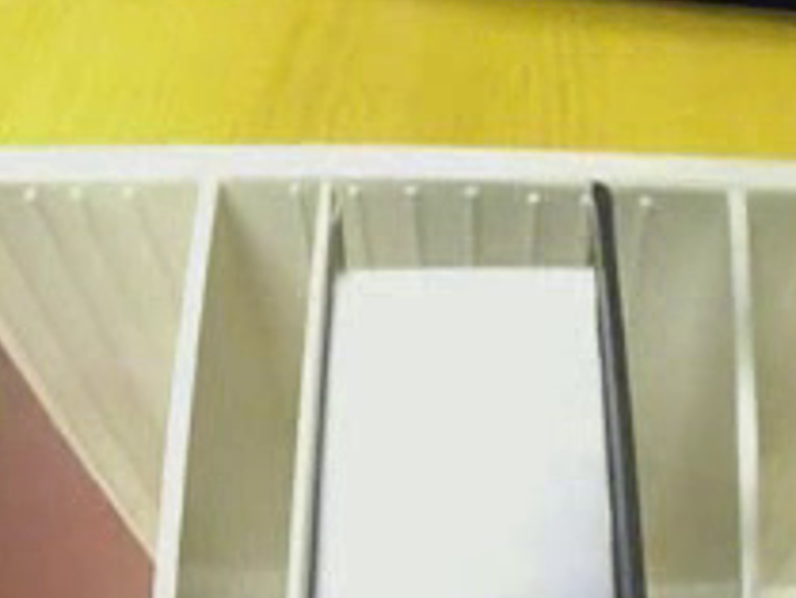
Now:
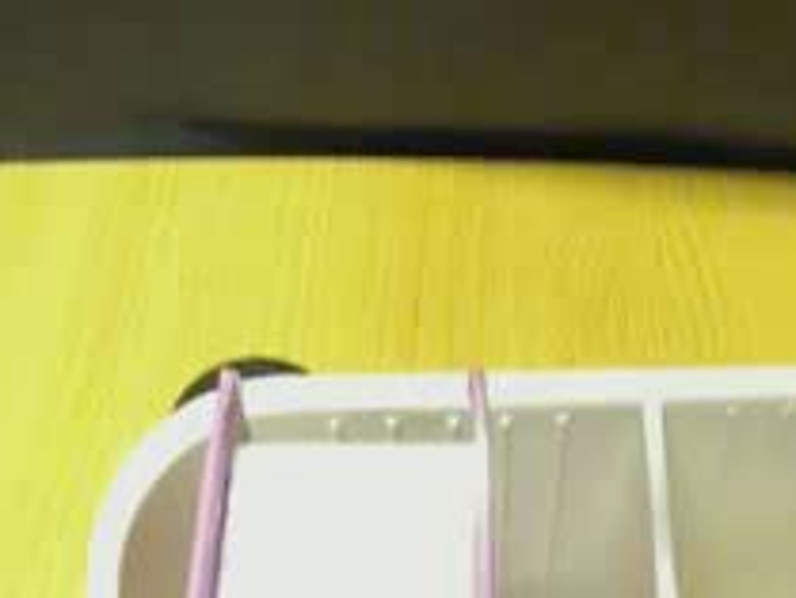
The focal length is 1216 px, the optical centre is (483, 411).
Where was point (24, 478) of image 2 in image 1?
out of view
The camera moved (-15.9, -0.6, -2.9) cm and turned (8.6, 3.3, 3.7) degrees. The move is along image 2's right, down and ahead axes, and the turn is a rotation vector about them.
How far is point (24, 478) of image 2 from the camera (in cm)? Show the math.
In image 1: out of view, so can't triangulate
Estimated depth ≈ 40.1 cm
